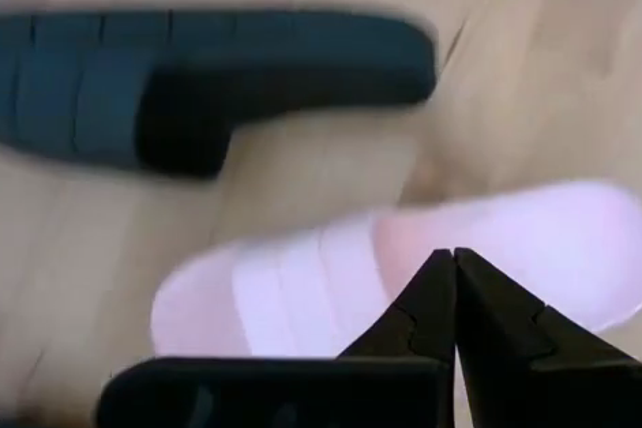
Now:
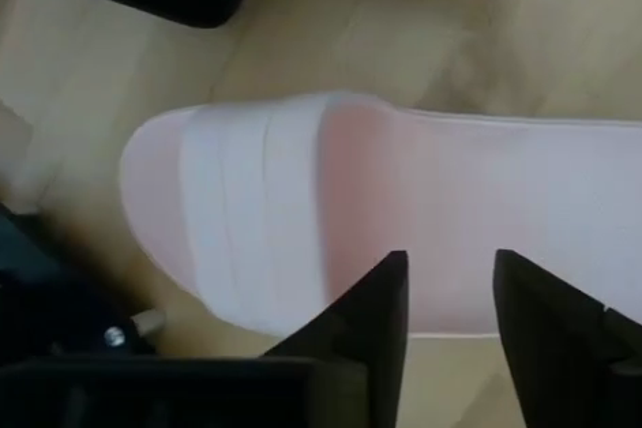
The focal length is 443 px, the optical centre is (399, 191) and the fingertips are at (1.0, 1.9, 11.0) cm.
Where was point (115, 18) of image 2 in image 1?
[95, 192]
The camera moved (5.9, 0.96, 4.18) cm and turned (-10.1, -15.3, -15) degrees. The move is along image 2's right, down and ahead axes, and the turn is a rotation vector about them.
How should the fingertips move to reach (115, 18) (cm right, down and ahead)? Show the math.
In image 1: (95, 192)
Lens distortion: small
With the camera's turn undone = (95, 192) rotated by (10.1, 15.3, 15) degrees = (257, 62)
Disparity in x = 257 - 115 = 142 px
Pixels from centre = 257 - 399 = -142 px
Depth = (focal length * move right - pixels from centre * move ahead) / disparity = (443 * 5.9 - (-142) * 4.18) / 142 = (2613.7 - (-593.56)) / 142 = 3207.26 / 142 = 22.6 cm
Right of the camera ≈ -14.7 cm
Down from the camera ≈ -8.9 cm
Offset = (right, down, depth) - fingertips = (-14.7, -8.9, 22.6) - (1.0, 1.9, 11.0) = (-15.7, -10.8, 11.6) cm
Would the fingertips close on that exact spot? no
